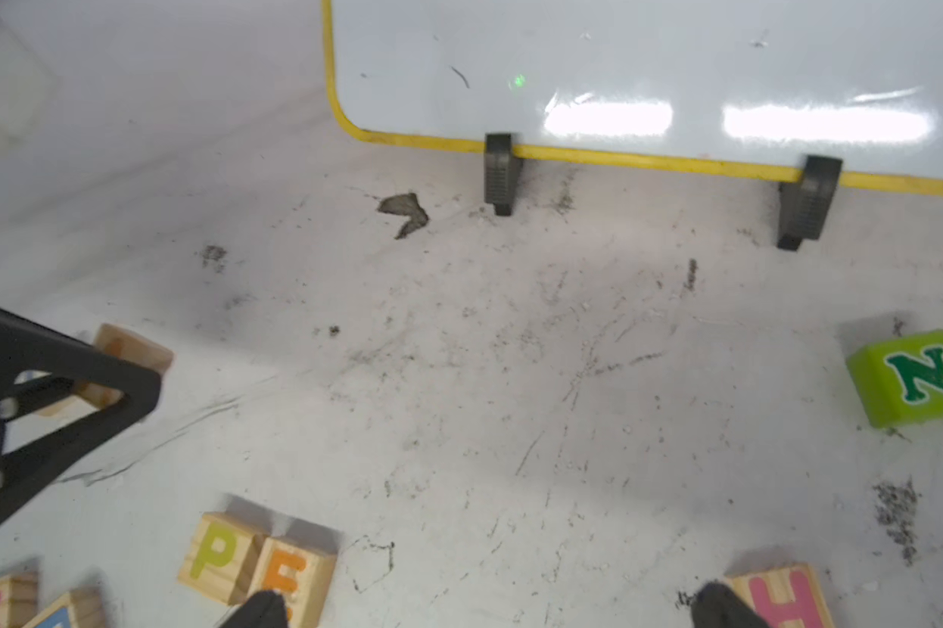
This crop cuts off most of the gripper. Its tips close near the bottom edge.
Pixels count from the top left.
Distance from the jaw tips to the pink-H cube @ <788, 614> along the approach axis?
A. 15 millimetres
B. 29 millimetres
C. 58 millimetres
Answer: C. 58 millimetres
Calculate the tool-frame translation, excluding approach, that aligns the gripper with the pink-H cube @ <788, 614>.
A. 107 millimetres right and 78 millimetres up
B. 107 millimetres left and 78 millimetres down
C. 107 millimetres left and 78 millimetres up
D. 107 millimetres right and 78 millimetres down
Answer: D. 107 millimetres right and 78 millimetres down
